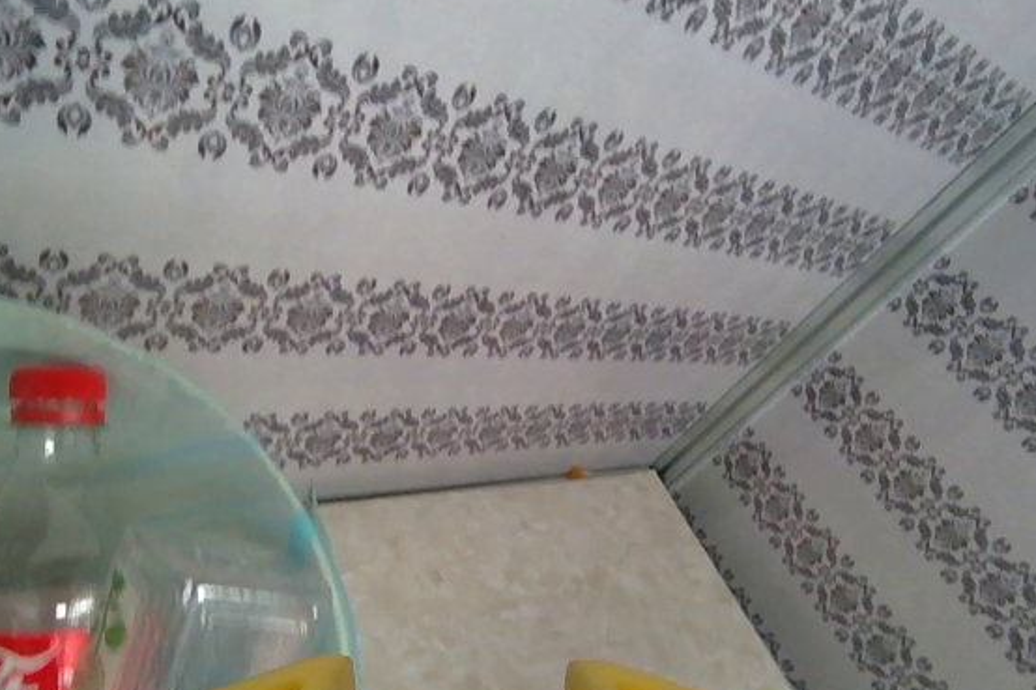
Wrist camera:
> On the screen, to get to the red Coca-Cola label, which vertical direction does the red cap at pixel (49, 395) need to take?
Down
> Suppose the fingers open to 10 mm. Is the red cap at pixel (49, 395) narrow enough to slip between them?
No
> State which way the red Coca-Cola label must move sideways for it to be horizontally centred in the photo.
Right
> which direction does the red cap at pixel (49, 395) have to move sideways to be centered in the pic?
Right
